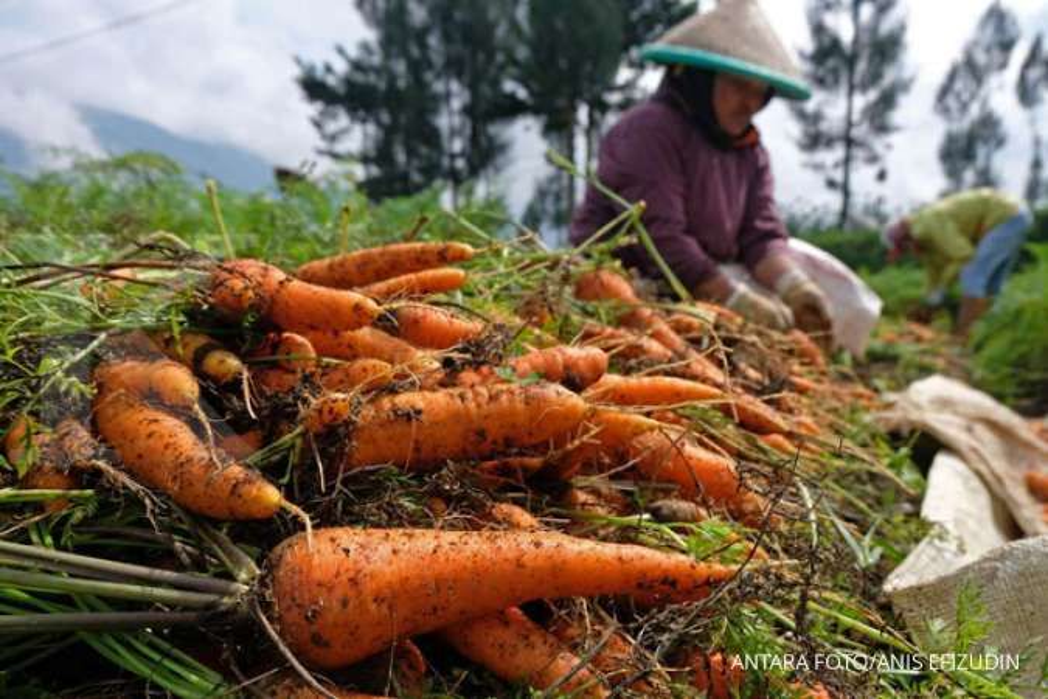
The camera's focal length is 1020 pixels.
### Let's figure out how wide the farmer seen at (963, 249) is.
54 cm

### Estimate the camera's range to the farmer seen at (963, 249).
498 cm

